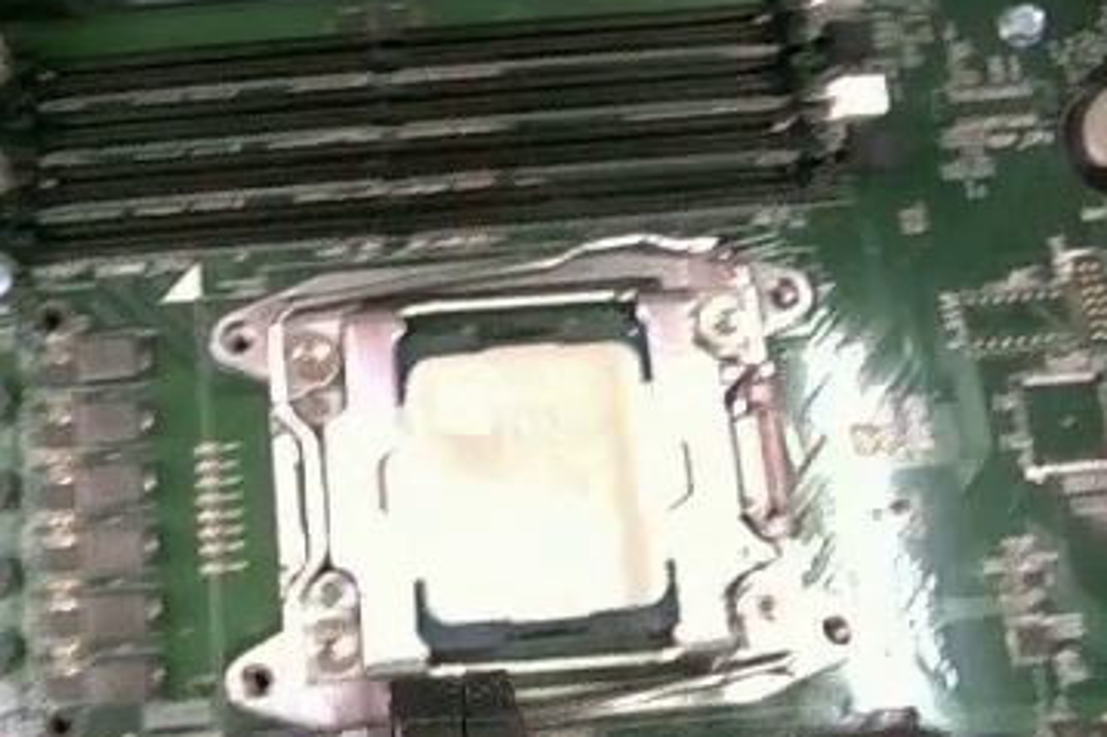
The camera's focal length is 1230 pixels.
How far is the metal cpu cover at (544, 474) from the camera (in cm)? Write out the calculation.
Real span ~ 8.3 cm
Opposite edges: (278, 506), (780, 446)
Span in pixels = sqrt((780 - 278)**2 + (506 - 446)**2) = 506 px
Depth = focal length * real span / span in pixels = 1230 * 8.3 / 506 = 20.2 cm
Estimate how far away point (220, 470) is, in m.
0.205
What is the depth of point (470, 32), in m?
0.221
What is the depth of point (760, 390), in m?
0.202
